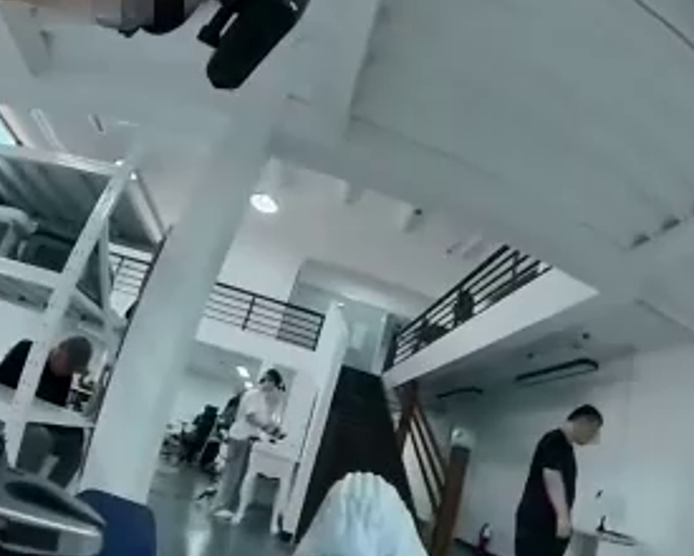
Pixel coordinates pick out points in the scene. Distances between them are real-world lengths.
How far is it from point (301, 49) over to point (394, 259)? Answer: Approx. 682cm
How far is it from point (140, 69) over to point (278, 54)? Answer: Approx. 90cm
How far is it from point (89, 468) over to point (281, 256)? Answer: Approx. 697cm
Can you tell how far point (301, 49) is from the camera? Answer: Approx. 186cm
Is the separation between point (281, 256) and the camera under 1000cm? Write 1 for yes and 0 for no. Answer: 1
